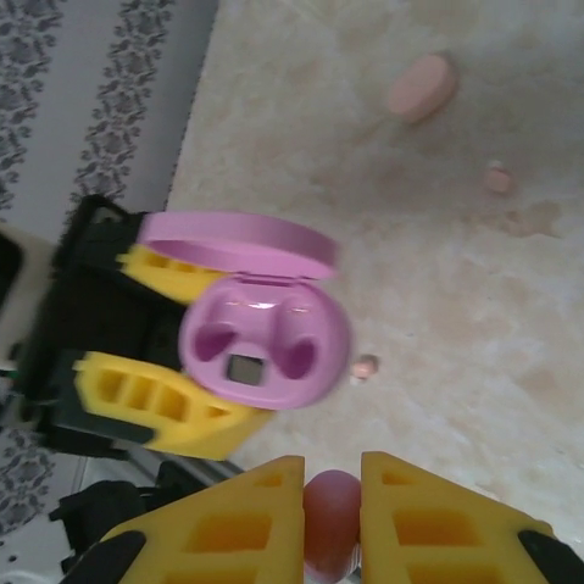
the salmon-pink case span across = 6.1 cm
the salmon-pink case camera range = 39.9 cm
measured depth of the pale pink earbud = 35.5 cm
